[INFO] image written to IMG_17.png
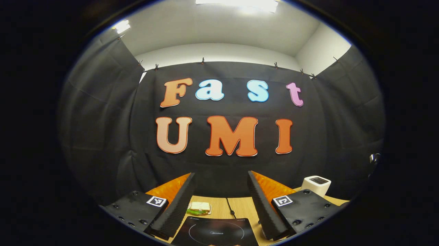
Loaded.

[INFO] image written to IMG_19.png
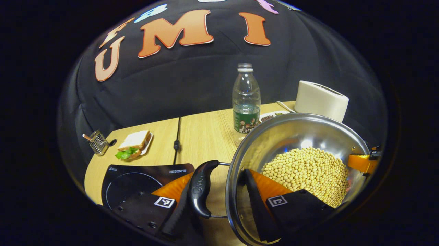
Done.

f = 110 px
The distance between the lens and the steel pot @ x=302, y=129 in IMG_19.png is 170 mm.
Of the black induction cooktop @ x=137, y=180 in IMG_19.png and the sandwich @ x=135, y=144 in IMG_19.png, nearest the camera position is the black induction cooktop.
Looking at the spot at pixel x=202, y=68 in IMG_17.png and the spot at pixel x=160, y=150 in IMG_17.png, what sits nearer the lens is the spot at pixel x=160, y=150 in IMG_17.png.
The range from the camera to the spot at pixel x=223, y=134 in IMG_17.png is 697 mm.
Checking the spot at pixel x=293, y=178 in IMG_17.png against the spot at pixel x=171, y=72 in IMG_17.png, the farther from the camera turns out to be the spot at pixel x=171, y=72 in IMG_17.png.
